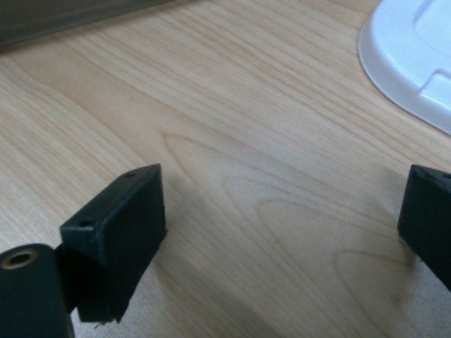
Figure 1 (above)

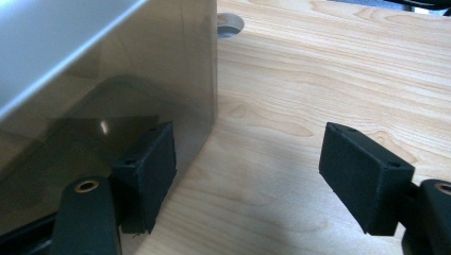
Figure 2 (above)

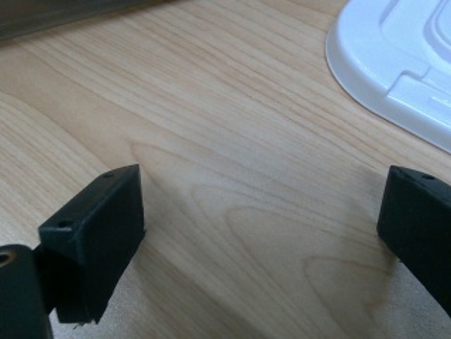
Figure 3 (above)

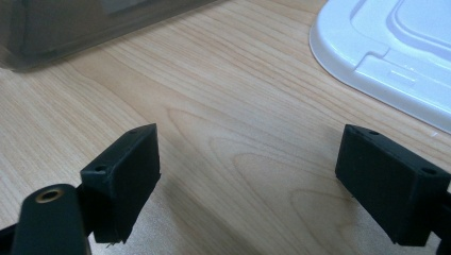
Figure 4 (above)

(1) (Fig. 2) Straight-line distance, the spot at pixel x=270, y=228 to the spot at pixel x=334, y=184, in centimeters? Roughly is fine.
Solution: 6 cm
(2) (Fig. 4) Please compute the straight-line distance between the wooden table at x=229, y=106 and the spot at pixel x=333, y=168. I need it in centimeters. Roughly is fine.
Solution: 6 cm
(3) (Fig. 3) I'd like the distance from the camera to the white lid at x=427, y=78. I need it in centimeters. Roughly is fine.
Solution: 12 cm
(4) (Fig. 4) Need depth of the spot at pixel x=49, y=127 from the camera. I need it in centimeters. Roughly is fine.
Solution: 13 cm
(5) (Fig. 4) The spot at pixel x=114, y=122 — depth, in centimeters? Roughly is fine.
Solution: 13 cm
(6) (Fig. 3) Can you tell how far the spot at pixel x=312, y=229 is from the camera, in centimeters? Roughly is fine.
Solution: 10 cm
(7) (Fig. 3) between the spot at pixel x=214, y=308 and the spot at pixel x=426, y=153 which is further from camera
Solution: the spot at pixel x=426, y=153
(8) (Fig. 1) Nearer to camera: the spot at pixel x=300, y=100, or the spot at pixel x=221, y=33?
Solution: the spot at pixel x=300, y=100
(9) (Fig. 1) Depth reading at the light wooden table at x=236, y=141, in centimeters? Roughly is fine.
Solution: 12 cm
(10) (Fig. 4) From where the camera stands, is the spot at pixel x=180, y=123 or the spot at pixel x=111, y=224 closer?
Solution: the spot at pixel x=111, y=224
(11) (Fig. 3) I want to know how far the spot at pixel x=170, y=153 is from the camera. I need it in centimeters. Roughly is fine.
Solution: 12 cm
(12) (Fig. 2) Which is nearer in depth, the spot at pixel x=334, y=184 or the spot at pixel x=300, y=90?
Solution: the spot at pixel x=334, y=184
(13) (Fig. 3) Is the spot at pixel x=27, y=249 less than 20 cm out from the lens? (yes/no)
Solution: yes
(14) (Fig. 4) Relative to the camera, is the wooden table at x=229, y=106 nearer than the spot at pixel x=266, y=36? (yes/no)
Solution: yes
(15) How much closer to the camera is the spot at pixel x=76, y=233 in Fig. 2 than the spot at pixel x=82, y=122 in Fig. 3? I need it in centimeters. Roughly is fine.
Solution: 8 cm
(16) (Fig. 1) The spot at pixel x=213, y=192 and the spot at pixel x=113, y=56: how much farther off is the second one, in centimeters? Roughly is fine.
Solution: 4 cm
